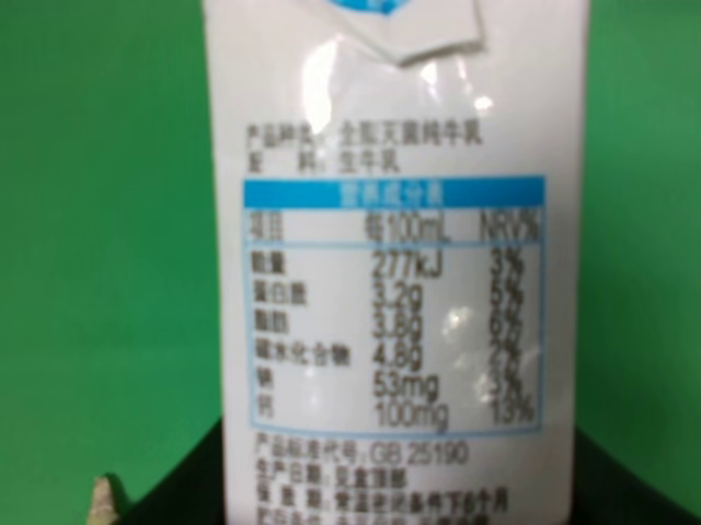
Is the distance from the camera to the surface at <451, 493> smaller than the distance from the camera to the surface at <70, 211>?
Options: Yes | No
Yes
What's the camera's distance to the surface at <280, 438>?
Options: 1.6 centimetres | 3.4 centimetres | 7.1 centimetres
7.1 centimetres
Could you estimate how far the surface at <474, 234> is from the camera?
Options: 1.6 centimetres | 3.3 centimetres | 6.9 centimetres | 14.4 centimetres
6.9 centimetres
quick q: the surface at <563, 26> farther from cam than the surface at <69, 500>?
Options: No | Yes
No
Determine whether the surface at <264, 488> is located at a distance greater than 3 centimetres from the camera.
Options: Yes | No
Yes
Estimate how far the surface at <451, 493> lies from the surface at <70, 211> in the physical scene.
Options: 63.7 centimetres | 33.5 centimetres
33.5 centimetres
